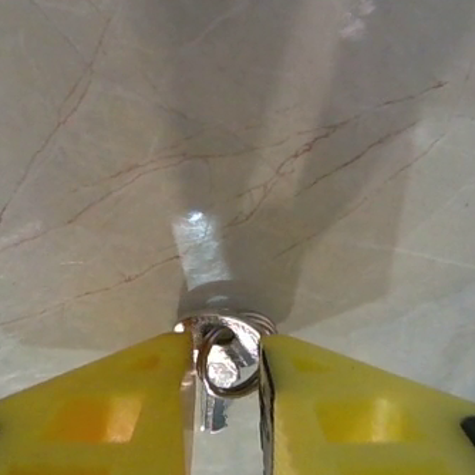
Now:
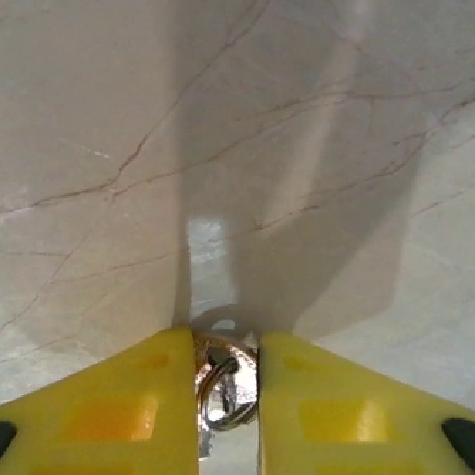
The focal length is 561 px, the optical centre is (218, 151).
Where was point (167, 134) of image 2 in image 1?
[22, 203]
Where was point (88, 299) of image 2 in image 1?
out of view
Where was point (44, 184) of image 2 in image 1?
out of view
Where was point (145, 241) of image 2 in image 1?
[24, 298]
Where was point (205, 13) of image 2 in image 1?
[34, 97]
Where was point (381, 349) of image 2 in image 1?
hidden
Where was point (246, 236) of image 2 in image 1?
[119, 288]
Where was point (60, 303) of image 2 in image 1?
out of view
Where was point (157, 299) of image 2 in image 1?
[47, 349]
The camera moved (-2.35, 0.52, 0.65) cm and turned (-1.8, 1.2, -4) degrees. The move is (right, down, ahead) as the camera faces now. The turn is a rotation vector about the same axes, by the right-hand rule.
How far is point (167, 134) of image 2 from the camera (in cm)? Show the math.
Match in image 1: (22, 203)
Lens distortion: small
Corrected for the turn = (22, 203) rotated by (1.8, -1.2, 4) degrees = (7, 171)
Disparity in x = 7 - 167 = -160 px
Pixels from centre = 7 - 218 = -211 px
Depth = (focal length * move right - pixels from centre * move ahead) / disparity = (561 * (-2.35) - (-211) * 0.65) / (-160) = (-1318.35 - (-137.15)) / (-160) = -1181.2 / (-160) = 7.4 cm
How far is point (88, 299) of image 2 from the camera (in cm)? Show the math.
Match in image 1: out of view, so can't triangulate
Estimated depth ~ 8.7 cm
